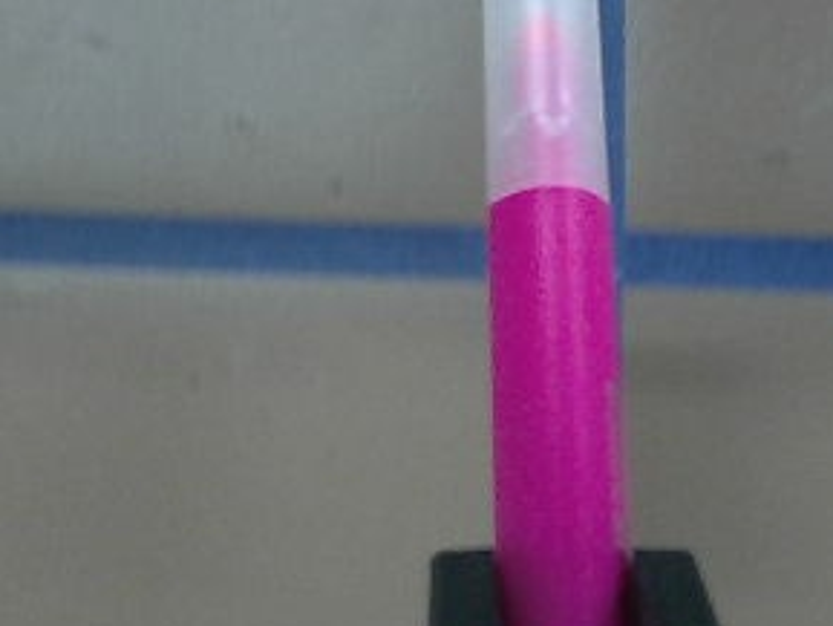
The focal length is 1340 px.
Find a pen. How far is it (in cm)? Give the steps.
Location: (546, 102)
Edge pixels: (495, 393), (619, 387)
Size in pixels = √((619 − 495)² + (393 − 387)²) = 124 px
Actual size ≈ 1.5 cm
Distance = focal length × actual size ÷ size in pixels = 1340 × 1.5 ÷ 124 = 16.2 cm
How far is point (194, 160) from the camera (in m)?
0.240
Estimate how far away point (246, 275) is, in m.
0.233
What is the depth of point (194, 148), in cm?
24.1
